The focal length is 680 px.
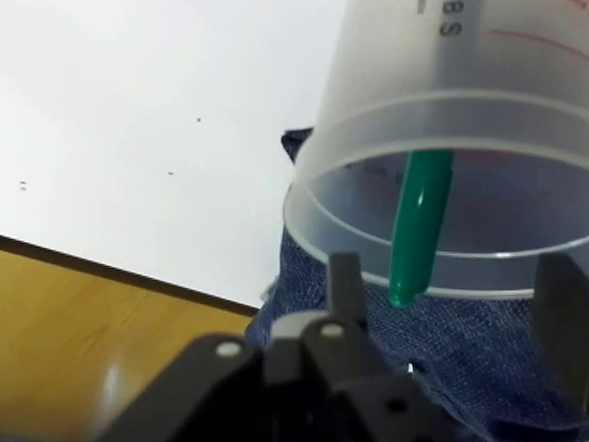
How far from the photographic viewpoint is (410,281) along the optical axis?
196 millimetres

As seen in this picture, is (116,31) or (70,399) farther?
(70,399)

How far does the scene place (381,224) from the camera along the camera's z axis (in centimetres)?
20.9

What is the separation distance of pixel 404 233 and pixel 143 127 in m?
0.222

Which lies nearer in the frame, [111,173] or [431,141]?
[431,141]

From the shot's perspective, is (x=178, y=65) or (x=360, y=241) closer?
(x=360, y=241)

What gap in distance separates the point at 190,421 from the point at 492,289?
127mm

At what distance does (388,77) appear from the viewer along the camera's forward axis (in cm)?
15.3

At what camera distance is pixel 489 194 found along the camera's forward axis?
0.687ft

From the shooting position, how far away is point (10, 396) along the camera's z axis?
142.6cm

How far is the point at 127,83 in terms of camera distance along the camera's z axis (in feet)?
1.117

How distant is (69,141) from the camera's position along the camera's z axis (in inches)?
15.98

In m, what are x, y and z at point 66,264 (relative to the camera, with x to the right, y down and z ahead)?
(-0.202, 0.039, 0.616)

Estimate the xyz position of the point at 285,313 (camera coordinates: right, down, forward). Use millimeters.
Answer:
(-6, 64, 476)

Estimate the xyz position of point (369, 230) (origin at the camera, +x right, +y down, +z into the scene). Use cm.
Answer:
(2.3, 0.3, 20.7)

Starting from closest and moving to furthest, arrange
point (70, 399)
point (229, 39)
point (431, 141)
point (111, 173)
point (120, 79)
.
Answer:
point (431, 141)
point (229, 39)
point (120, 79)
point (111, 173)
point (70, 399)

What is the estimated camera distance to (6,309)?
77.8cm

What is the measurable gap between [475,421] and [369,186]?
1.051ft

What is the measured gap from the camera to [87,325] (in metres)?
0.802

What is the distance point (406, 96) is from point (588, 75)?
0.041 meters

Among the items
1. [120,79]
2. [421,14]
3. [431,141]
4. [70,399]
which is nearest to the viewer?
[431,141]

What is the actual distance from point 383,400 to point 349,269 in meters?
0.054

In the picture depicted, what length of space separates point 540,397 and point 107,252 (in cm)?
35.6
